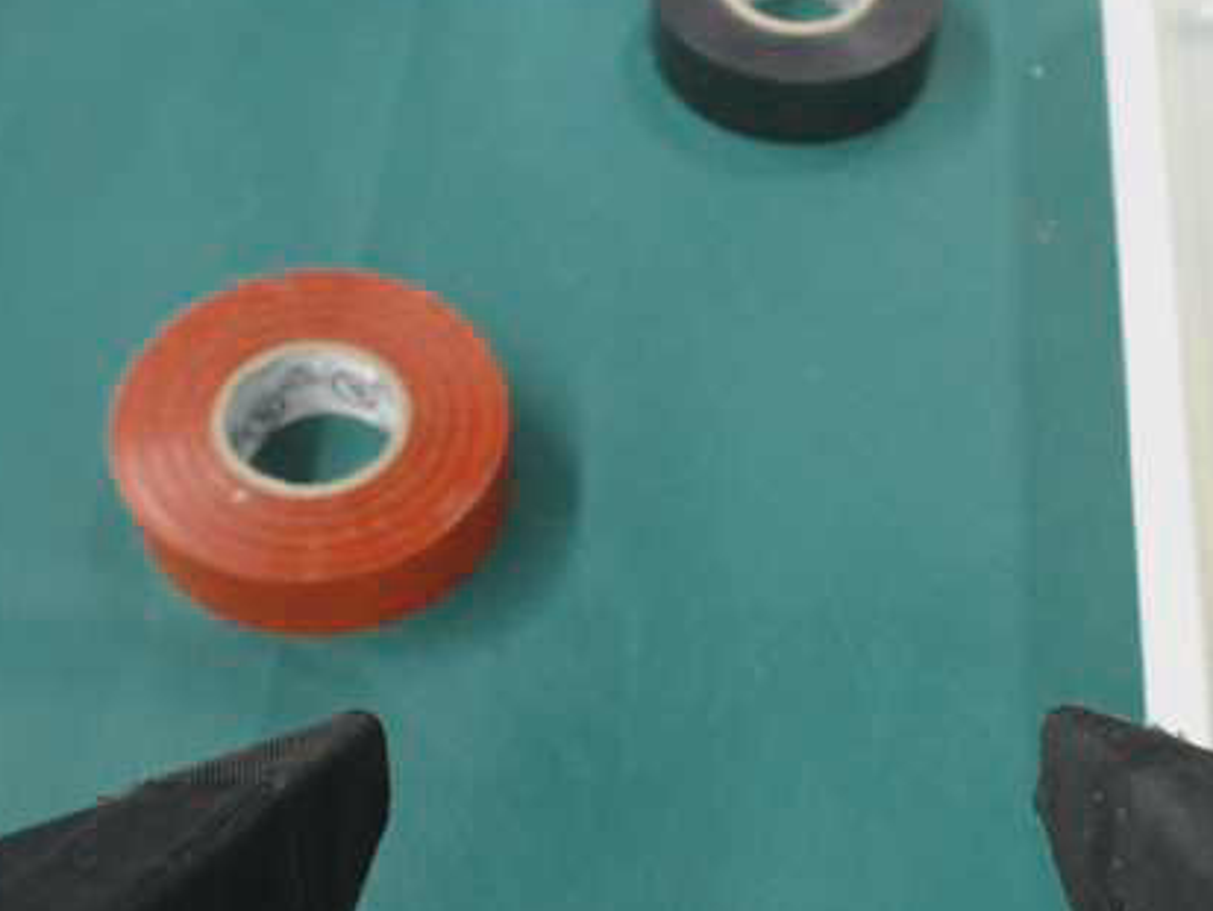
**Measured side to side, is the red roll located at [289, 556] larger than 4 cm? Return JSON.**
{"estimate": true}

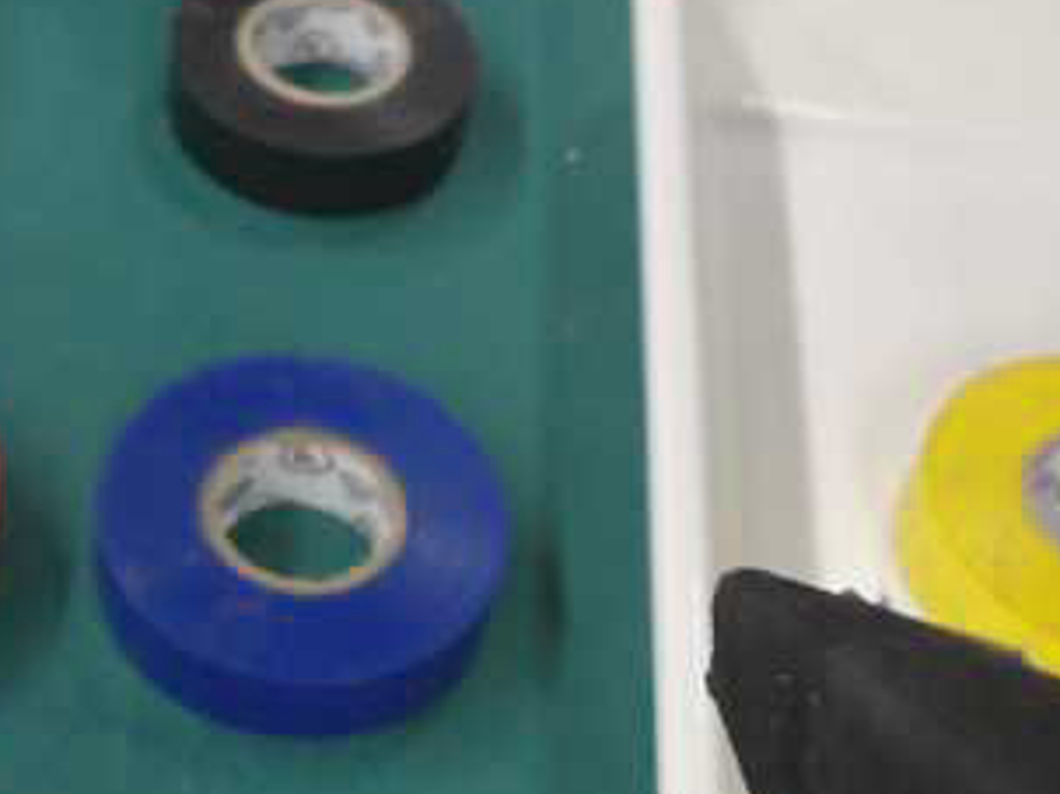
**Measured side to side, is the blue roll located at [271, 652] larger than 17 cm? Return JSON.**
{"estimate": false}

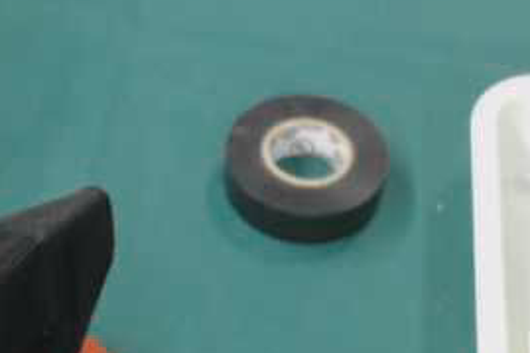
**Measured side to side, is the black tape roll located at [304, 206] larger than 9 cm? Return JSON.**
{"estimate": false}

